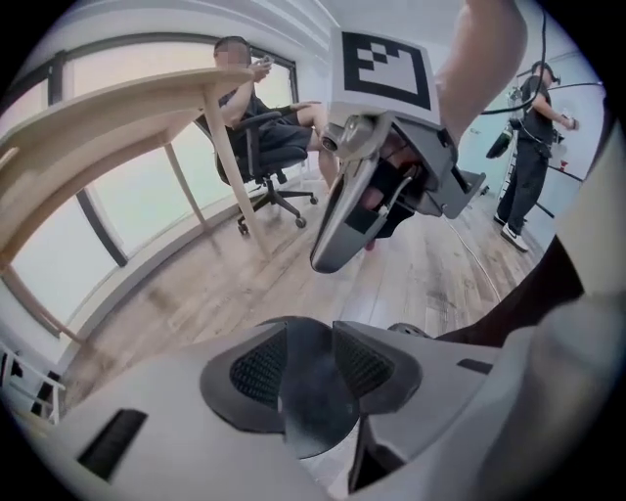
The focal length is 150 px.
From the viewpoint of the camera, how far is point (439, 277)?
54.7 centimetres

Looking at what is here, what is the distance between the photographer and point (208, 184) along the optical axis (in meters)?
1.20

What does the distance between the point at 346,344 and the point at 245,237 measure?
3.047 ft

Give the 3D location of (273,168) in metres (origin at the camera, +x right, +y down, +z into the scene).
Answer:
(-0.218, -0.477, 0.787)

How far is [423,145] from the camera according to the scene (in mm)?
71

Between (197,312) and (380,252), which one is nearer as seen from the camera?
(197,312)

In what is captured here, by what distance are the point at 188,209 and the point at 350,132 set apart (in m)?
1.55

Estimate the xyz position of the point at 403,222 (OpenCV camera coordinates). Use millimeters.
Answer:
(649, -192, 923)

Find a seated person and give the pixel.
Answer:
(259, 108)

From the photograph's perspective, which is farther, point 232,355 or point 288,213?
point 288,213

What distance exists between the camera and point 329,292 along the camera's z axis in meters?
0.55

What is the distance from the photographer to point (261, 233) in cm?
63.1

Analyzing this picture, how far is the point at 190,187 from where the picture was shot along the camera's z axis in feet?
3.47

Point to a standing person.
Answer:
(533, 147)

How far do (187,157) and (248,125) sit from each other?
0.91 m

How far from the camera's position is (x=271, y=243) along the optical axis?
0.83 m

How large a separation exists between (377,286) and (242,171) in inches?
36.38

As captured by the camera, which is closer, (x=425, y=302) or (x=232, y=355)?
(x=232, y=355)

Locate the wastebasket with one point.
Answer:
(319, 412)

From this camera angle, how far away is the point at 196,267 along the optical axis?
0.70 meters
